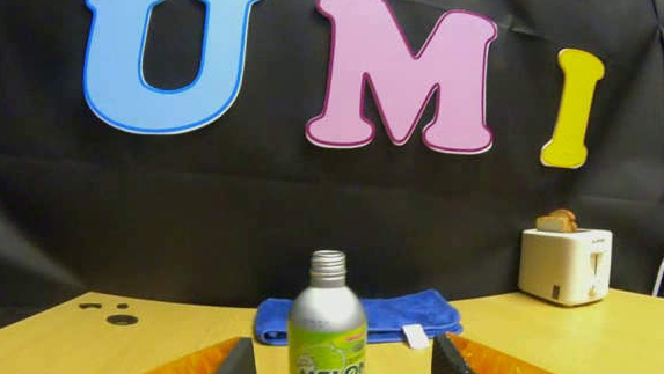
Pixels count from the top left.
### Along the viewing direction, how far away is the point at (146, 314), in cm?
50.9

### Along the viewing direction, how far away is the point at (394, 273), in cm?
59.8

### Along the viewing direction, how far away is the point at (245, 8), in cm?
52.2

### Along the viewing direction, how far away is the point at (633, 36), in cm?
63.1

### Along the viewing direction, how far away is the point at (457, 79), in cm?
58.3

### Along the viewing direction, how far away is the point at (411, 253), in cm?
60.2

